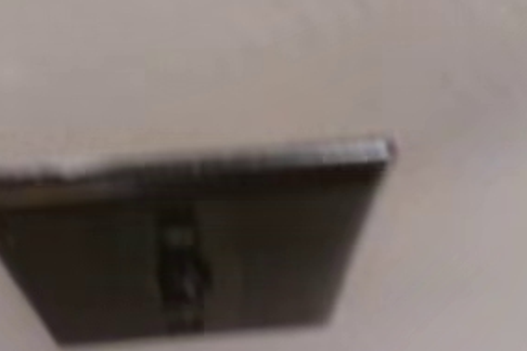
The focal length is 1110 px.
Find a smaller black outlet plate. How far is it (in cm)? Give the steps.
Position in the image: (253, 255)
Opposite edges: (0, 258), (359, 231)
Span in pixels = √((359 - 0)² + (258 - 231)²) = 360 px
Real span ≈ 7.0 cm
Depth = focal length · real span / span in pixels = 1110 · 7.0 / 360 = 21.6 cm
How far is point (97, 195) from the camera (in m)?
0.191
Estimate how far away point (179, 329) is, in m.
0.277
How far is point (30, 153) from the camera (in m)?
0.177
